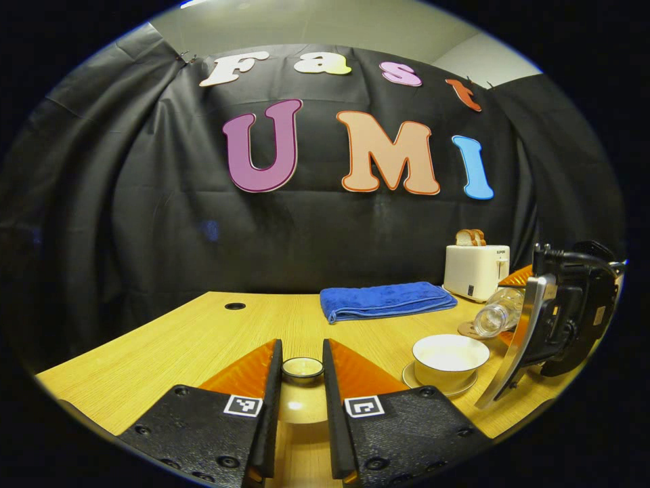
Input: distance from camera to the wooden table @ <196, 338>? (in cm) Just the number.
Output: 26.9
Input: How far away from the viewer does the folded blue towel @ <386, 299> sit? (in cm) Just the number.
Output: 49.5
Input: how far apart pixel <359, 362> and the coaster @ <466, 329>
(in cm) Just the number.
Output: 31.4
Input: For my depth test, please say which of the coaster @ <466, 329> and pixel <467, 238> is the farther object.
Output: pixel <467, 238>
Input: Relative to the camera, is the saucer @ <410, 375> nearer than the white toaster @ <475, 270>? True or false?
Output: True.
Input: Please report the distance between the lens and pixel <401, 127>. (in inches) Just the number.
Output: 23.4
